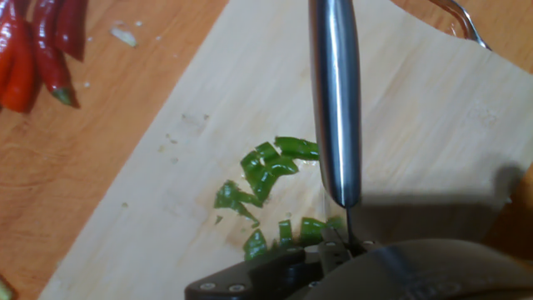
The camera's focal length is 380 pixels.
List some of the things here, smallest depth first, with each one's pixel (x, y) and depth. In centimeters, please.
wooden cutting board: [444, 115]; 26.7 cm
chopped green pepper: [292, 147]; 26.8 cm
chopped green pepper: [281, 166]; 26.8 cm
chopped green pepper: [311, 228]; 26.9 cm
chopped green pepper: [261, 182]; 26.9 cm
chopped green pepper: [285, 228]; 26.9 cm
chopped green pepper: [266, 151]; 26.9 cm
chopped green pepper: [256, 245]; 26.9 cm
chopped green pepper: [230, 190]; 27.2 cm
chopped green pepper: [227, 197]; 27.2 cm
red chili pepper: [6, 28]; 28.0 cm
red chili pepper: [52, 67]; 28.8 cm
red chili pepper: [19, 92]; 28.8 cm
red chili pepper: [70, 28]; 28.9 cm

